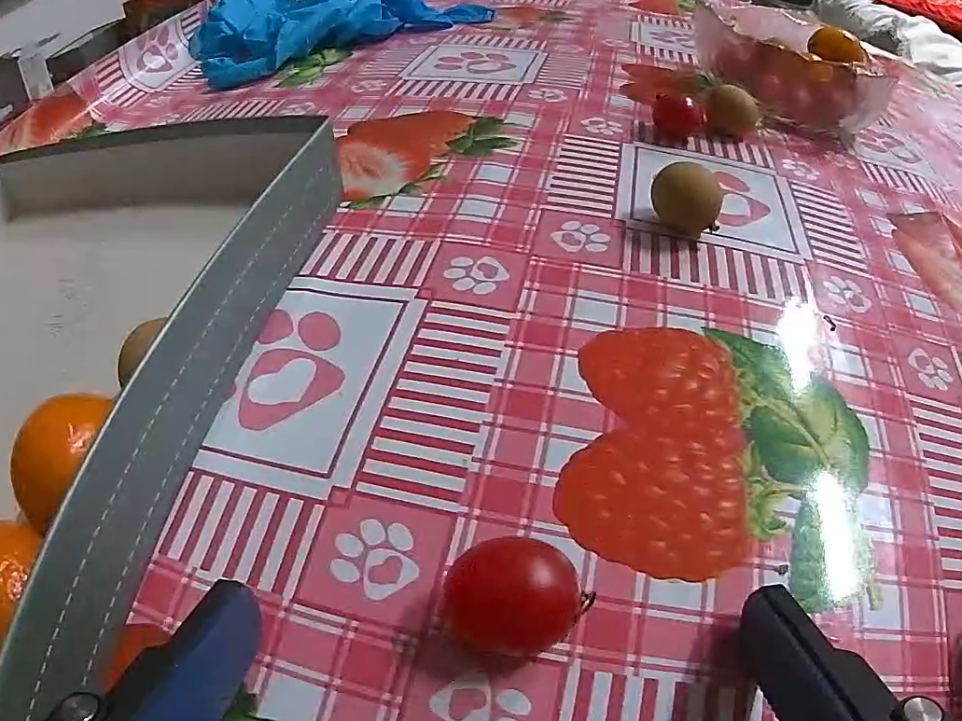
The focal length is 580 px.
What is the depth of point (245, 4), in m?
0.33
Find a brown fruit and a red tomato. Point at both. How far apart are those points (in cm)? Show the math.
Brown fruit: at (732, 115), depth ≈ 22.8 cm
Red tomato: at (515, 599), depth ≈ 9.7 cm
Offset across the image ≈ 20.6 cm
Depth offset = 22.8 − 9.7 = 13.1 cm
Total distance = √(offset across the image² + depth offset²) = √(20.6² + 13.1²) = 24.4 cm
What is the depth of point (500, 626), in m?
0.10
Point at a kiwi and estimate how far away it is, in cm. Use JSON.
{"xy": [686, 190], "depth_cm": 17.2}
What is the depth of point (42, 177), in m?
0.20
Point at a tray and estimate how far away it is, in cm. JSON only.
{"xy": [22, 291], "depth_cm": 17.1}
